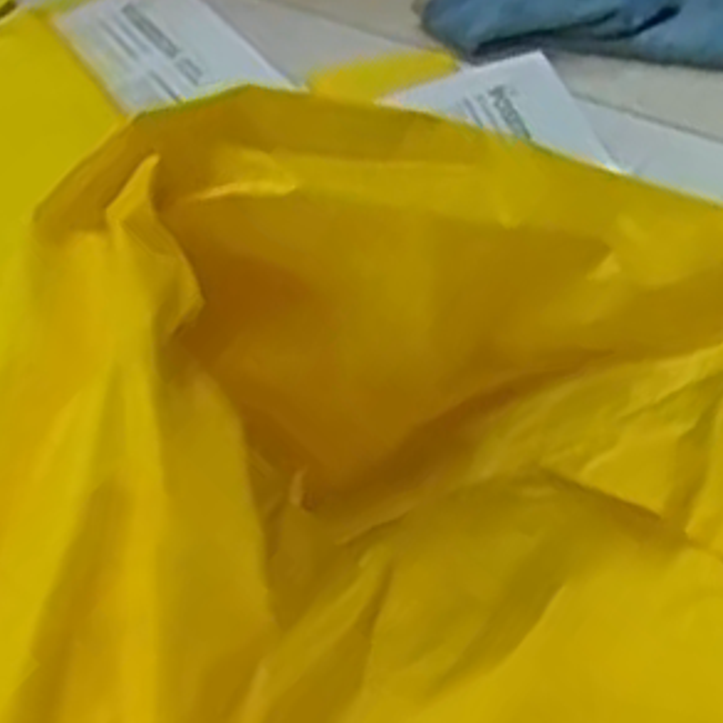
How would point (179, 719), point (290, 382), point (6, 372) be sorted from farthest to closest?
1. point (290, 382)
2. point (6, 372)
3. point (179, 719)

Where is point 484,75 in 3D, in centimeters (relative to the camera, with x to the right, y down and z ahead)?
(6.0, -14.1, 70.9)

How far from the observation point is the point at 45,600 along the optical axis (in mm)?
326

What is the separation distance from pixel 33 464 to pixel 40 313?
54 millimetres

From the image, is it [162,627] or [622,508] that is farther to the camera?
[622,508]

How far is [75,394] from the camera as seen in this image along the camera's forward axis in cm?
35.0

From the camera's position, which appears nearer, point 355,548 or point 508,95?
point 355,548

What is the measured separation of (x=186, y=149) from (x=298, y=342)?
0.079 metres

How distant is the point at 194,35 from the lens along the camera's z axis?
0.730m

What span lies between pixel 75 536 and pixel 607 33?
0.467 meters

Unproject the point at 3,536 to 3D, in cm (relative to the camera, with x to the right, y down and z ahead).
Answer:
(-7.7, 3.8, 33.1)

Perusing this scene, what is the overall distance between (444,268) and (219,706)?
20.9cm

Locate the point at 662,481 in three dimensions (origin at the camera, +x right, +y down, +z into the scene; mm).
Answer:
(112, 45, 536)

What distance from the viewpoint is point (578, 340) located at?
0.535 meters

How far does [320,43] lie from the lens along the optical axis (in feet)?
2.426

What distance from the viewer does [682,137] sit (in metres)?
0.682

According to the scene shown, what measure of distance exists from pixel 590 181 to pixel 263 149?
0.449 feet

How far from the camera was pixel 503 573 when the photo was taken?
527 millimetres

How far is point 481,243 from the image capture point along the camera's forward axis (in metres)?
0.502

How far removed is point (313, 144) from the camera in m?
0.487

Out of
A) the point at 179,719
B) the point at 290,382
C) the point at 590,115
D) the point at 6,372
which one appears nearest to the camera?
the point at 179,719
